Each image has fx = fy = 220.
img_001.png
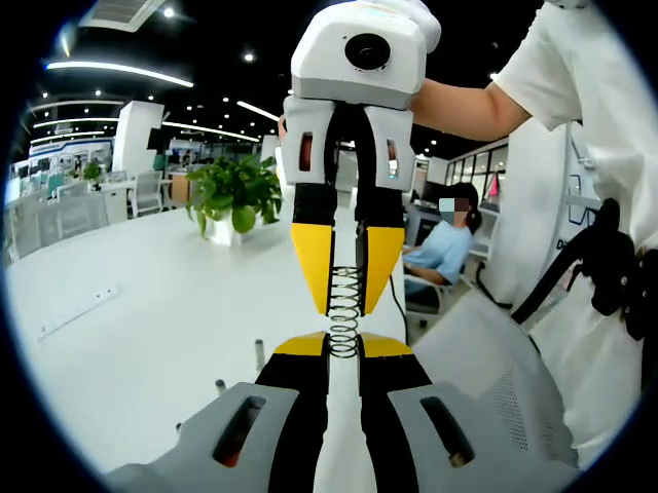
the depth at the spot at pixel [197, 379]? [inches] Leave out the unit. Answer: 7.9
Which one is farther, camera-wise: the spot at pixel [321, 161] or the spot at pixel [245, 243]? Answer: spot at pixel [245, 243]
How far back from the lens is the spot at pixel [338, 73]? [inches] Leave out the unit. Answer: 3.5
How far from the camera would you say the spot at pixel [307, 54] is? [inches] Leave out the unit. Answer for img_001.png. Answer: 3.1
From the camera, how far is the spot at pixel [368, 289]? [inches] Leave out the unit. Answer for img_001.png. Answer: 4.3
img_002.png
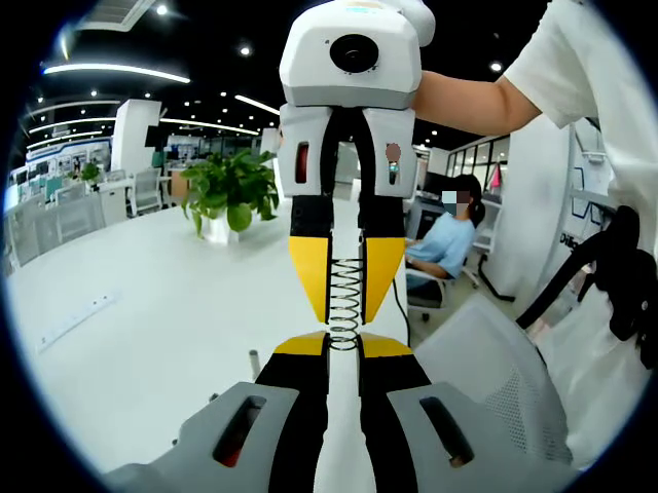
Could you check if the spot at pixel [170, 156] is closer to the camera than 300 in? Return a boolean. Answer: true
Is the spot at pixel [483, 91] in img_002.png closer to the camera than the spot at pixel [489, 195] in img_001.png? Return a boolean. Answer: true
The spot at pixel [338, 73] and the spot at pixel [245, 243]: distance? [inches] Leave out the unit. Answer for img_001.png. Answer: 27.0
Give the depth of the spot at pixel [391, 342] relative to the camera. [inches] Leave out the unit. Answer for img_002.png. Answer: 3.6
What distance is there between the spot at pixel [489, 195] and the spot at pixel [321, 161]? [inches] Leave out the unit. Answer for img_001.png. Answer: 113.5
